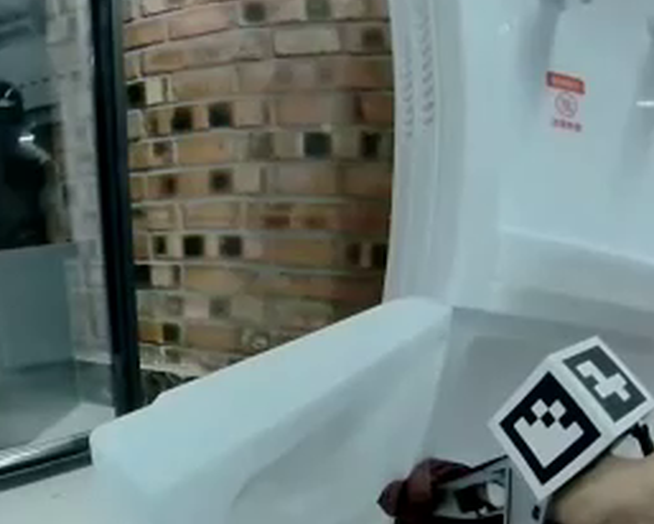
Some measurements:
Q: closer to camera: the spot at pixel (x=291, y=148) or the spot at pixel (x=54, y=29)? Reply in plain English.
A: Measured from the camera, the closer of the spot at pixel (x=291, y=148) and the spot at pixel (x=54, y=29) is the spot at pixel (x=54, y=29).
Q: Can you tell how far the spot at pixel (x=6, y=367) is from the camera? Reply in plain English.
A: The depth of the spot at pixel (x=6, y=367) is 432 millimeters.
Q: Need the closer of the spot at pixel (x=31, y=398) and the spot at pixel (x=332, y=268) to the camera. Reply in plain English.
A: The nearer to the camera, of the spot at pixel (x=31, y=398) and the spot at pixel (x=332, y=268), is the spot at pixel (x=31, y=398).
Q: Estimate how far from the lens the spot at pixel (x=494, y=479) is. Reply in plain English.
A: The spot at pixel (x=494, y=479) appears at a camera distance of 267 millimeters.
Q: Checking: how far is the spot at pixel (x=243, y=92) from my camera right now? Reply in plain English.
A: The camera depth at the spot at pixel (x=243, y=92) is 684 millimeters.
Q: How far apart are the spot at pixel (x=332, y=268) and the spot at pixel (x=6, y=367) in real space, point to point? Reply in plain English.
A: From the spot at pixel (x=332, y=268) to the spot at pixel (x=6, y=367) it is 587 millimeters.
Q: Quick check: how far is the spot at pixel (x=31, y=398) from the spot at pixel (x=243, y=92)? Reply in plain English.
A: The distance separating the spot at pixel (x=31, y=398) and the spot at pixel (x=243, y=92) is roughly 654 millimeters.
